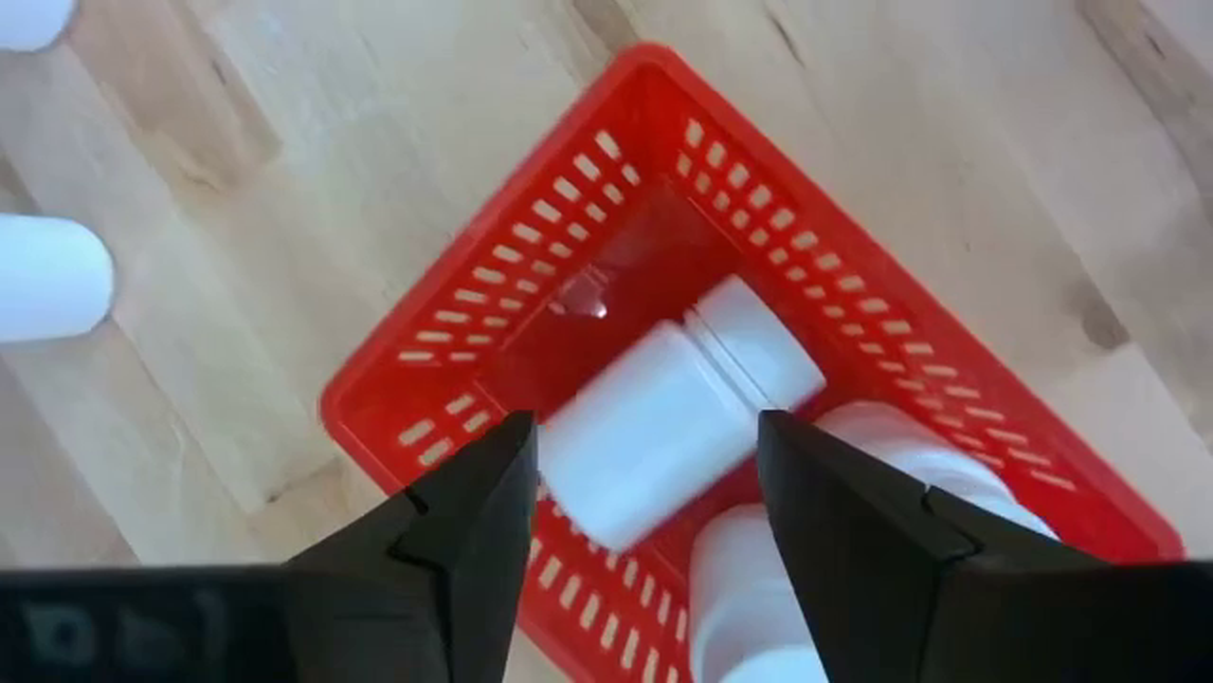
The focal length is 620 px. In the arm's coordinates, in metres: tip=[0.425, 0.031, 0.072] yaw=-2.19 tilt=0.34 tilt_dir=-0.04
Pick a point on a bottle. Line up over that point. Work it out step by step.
Bottle: pixel (651, 435)
Spot straight below the gripper: (676, 404)
Error right in the image ≈ -0.006 m
Error up in the image ≈ -0.008 m
Image right, in the arm's axes = (cos(yaw), sin(yaw)) = (cos(-2.19), sin(-2.19)) = (-0.580, -0.814)
Image up, in the arm's axes = (-sin(yaw), cos(yaw)) = (0.814, -0.580)
Move = error right * image right + error up * image up = -0.006 * (-0.580, -0.814) + (-0.008) * (0.814, -0.580) = (-0.003, 0.010) m
New position = tip + move = (0.425, 0.031) + (-0.003, 0.010) = (0.422, 0.041) m
Distance to move = sqrt((-0.003)^2 + 0.010^2) = 0.010 m
Lined up before moving (within 0.02 m)? 0.010 < 0.02, so yes
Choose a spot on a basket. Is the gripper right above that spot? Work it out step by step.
Basket: pixel (654, 202)
Spot straight below the gripper: (676, 404)
Error right in the image ≈ -0.010 m
Error up in the image ≈ 0.053 m
Image right, in the arm's axes = (cos(yaw), sin(yaw)) = (cos(-2.19), sin(-2.19)) = (-0.580, -0.814)
Image up, in the arm's axes = (-sin(yaw), cos(yaw)) = (0.814, -0.580)
Move = error right * image right + error up * image up = -0.010 * (-0.580, -0.814) + 0.053 * (0.814, -0.580) = (0.049, -0.023) m
New position = tip + move = (0.425, 0.031) + (0.049, -0.023) = (0.474, 0.008) m
Distance to move = sqrt(0.049^2 + (-0.023)^2) = 0.054 m
Lined up (within 0.02 m)? 0.054 >= 0.02, so no
